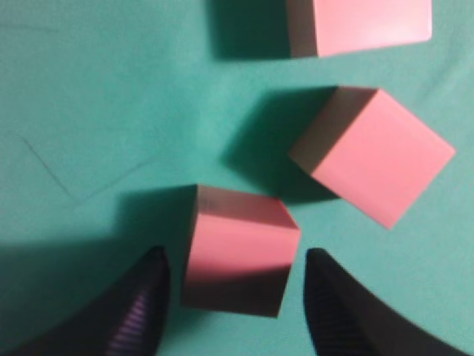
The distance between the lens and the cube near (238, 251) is 103 millimetres.
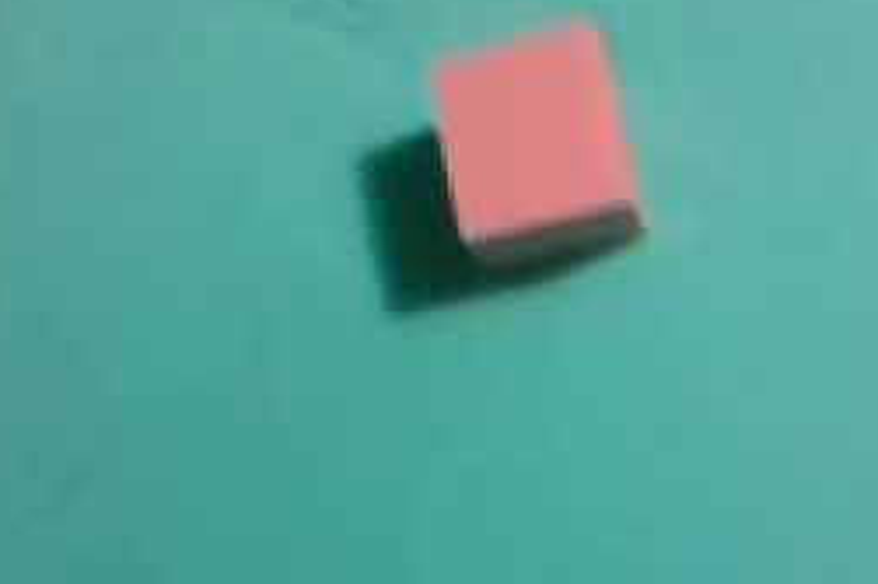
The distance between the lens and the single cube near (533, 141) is 287 millimetres.
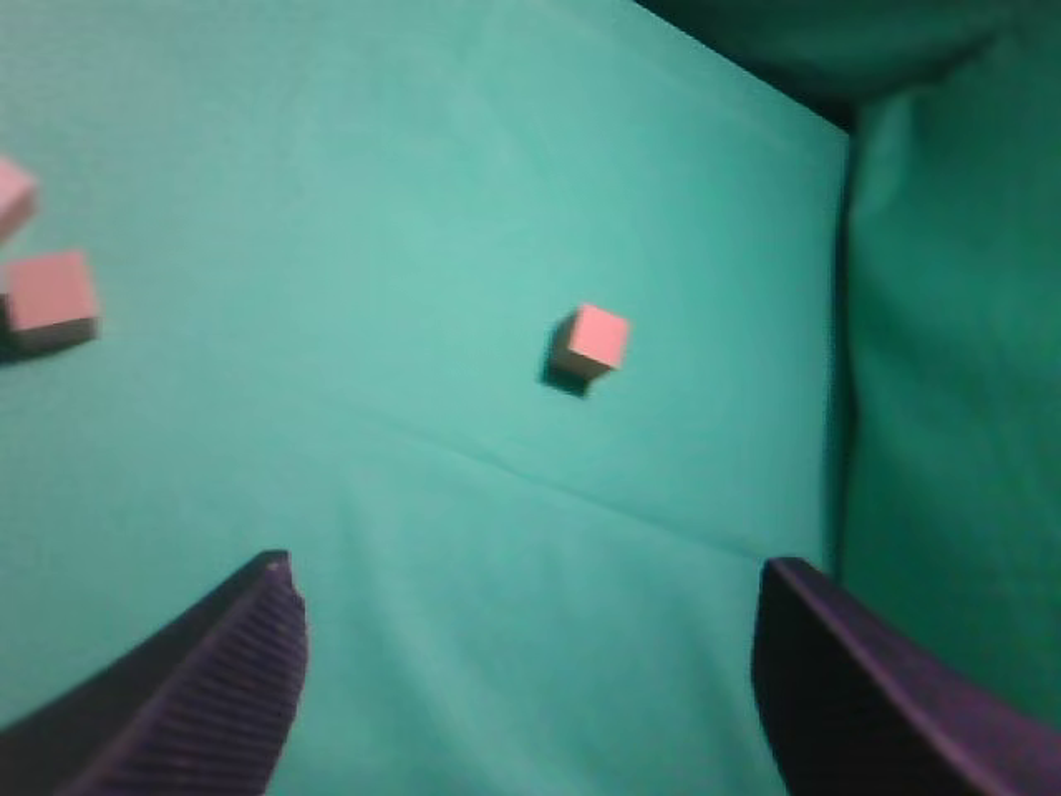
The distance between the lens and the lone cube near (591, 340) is 447 millimetres.
